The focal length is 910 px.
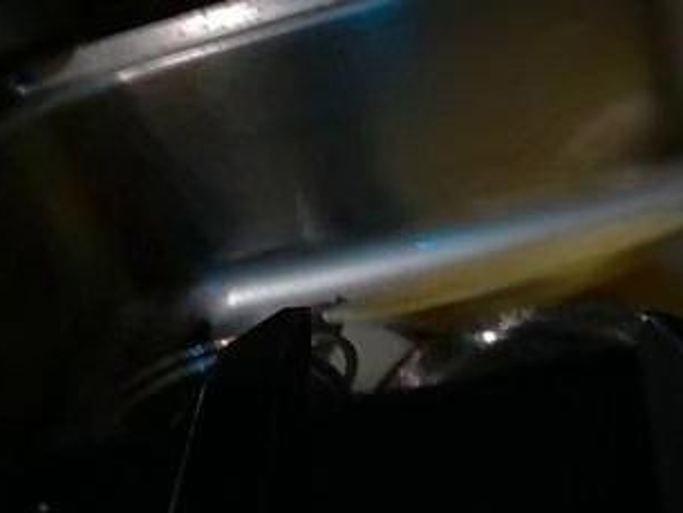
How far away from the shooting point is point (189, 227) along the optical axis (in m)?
0.583

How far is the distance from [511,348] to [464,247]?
0.147 m

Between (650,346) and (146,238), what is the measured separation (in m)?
0.511

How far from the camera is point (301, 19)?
0.511 meters

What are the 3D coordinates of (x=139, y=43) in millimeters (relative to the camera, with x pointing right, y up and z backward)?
(-120, 128, -542)

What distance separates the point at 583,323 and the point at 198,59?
27.1cm

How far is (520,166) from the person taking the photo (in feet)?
1.767

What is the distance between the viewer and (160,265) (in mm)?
587

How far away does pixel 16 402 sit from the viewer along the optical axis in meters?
0.498

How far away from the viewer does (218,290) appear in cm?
59.2

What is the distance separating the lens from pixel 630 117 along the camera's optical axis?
1.665 feet

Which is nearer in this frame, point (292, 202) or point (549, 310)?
point (549, 310)

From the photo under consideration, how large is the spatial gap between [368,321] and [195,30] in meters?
0.201

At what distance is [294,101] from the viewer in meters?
0.534

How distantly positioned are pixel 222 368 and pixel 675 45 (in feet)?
1.470

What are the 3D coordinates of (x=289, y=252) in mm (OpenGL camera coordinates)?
(-32, 4, -583)

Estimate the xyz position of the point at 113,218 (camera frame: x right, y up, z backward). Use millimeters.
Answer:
(-140, 24, -565)

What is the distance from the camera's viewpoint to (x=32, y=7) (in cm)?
55.0

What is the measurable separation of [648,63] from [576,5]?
0.052 metres
